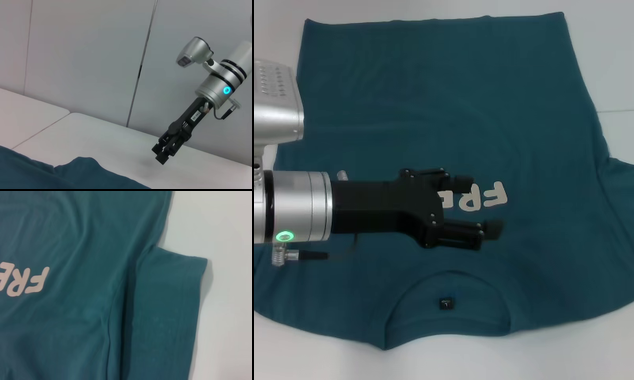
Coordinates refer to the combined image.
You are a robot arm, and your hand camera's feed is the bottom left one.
Q1. Is the spot at (157, 202) less than 50 cm from the camera?
A1. Yes.

Q2. Along the viewing direction, how far away is the letters at (23, 281)?
A2. Around 38.2 cm.

Q3. Let me know whether the spot at (196, 306) is farther from the camera than 50 cm.
A3. No.

Q4. Is the gap between the camera and the spot at (73, 279) smaller than 20 cm?
A4. No.

Q5. Compared with the spot at (28, 286), is the spot at (67, 316) closer to the camera?
A5. Yes.

Q6. Compute the depth of the spot at (201, 274) in camera coordinates.
A6. Around 29.5 cm.

